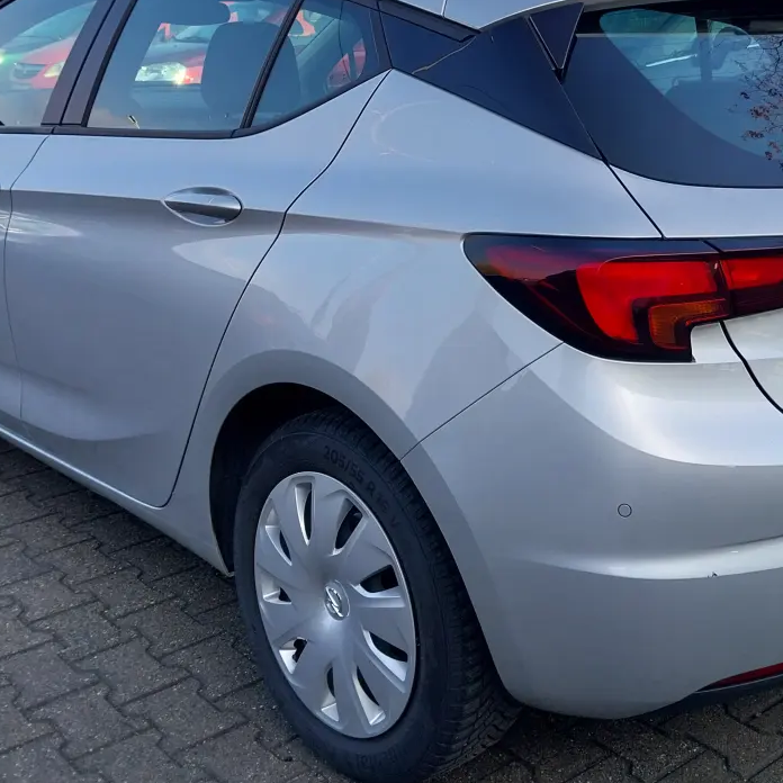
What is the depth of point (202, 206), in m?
2.120
